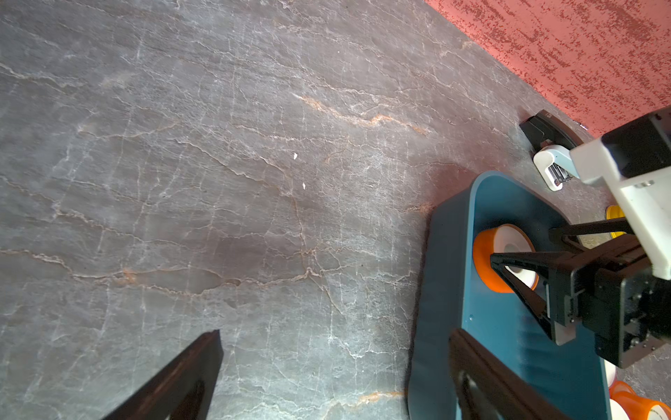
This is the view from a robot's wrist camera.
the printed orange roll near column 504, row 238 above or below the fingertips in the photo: above
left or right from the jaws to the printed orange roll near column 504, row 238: right
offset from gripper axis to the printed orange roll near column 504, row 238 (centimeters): right: 18.9, down: 5.7
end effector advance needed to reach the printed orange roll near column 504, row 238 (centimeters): 15.5
